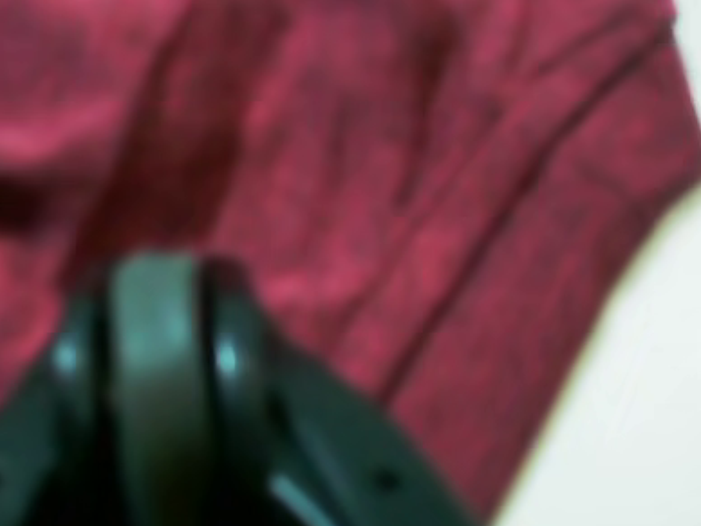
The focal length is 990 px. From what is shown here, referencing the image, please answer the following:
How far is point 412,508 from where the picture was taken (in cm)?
7.9

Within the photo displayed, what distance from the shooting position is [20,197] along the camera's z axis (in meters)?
0.138

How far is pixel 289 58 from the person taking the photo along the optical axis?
0.155 meters

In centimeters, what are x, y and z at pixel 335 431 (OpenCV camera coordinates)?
(-0.2, 1.5, 8.8)

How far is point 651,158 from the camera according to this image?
0.467 feet

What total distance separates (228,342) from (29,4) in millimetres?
79

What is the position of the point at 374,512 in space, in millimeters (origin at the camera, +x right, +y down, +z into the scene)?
(2, 20, 77)

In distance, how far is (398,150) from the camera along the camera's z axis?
151 millimetres

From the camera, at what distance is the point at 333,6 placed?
0.161m

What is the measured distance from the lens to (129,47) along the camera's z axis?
14.5cm

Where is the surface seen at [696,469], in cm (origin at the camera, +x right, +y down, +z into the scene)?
(4.0, 2.5, 12.3)

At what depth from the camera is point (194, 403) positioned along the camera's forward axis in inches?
3.47

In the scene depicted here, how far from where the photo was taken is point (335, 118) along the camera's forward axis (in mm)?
151
